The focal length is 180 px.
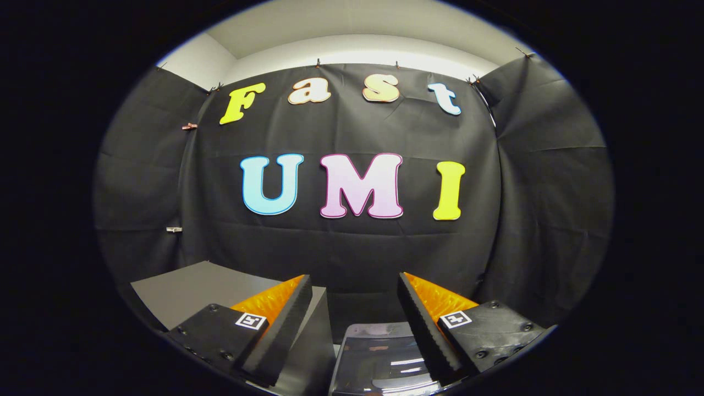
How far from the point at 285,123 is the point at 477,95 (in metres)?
1.168

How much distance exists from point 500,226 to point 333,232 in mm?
855

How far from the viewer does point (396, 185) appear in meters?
0.754

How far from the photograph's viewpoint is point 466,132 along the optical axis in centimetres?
73.6

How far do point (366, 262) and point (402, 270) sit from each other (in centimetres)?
17.4

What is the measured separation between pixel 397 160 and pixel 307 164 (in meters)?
0.398

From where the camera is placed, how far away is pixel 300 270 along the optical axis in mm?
759

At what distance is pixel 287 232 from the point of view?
758mm

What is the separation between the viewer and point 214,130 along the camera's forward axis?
729mm

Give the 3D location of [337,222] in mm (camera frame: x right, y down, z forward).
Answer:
(-78, 83, 762)

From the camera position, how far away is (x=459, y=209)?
75.3cm

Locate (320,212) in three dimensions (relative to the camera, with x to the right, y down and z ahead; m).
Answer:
(-0.152, 0.034, 0.761)

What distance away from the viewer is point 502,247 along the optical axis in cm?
66.5

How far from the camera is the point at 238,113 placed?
0.723 metres

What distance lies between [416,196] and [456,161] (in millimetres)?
294

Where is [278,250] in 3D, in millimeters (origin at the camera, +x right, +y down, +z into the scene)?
(-357, 239, 758)

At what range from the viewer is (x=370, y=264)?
2.485 feet

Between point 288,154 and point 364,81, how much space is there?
1.976ft
